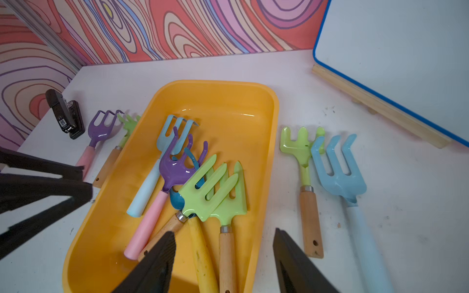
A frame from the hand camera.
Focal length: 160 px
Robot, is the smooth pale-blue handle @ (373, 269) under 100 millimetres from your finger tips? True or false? False
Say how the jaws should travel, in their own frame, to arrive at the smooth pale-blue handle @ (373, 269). 174 millimetres right; 121 millimetres down; 52 millimetres forward
